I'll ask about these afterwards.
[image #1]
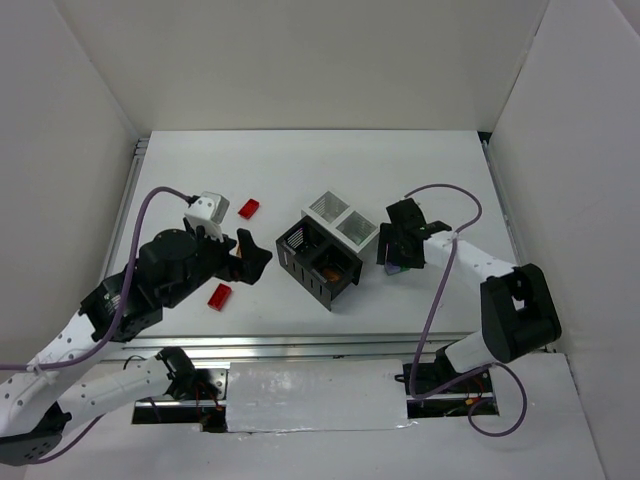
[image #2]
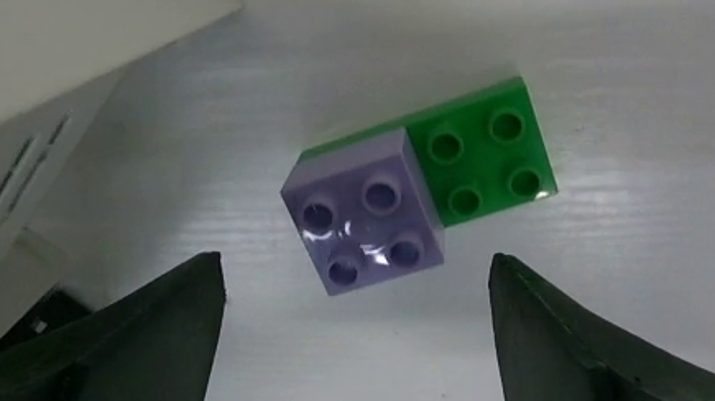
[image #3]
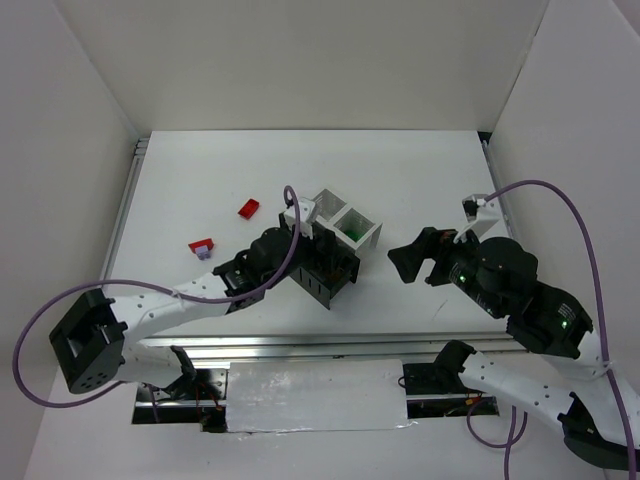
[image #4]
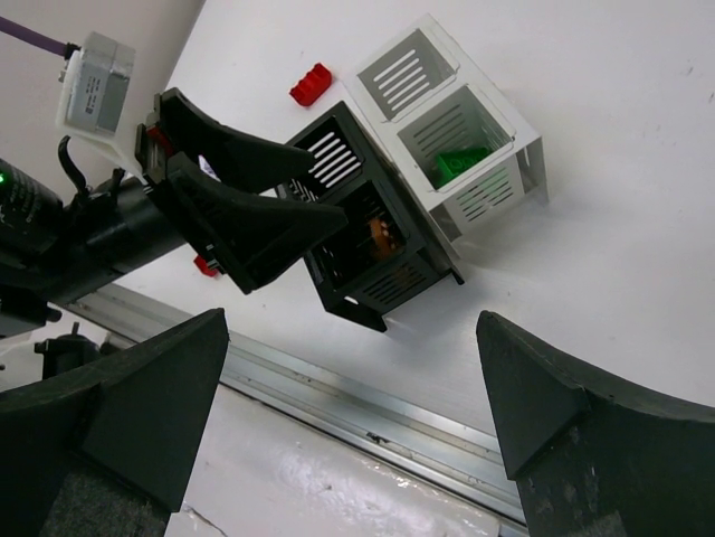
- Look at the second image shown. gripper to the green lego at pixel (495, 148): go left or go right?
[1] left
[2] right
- [2]
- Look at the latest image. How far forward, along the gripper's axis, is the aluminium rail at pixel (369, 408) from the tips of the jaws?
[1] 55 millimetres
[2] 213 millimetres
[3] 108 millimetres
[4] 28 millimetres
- [3]
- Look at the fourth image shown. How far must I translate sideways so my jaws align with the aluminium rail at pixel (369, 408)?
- right 7 millimetres
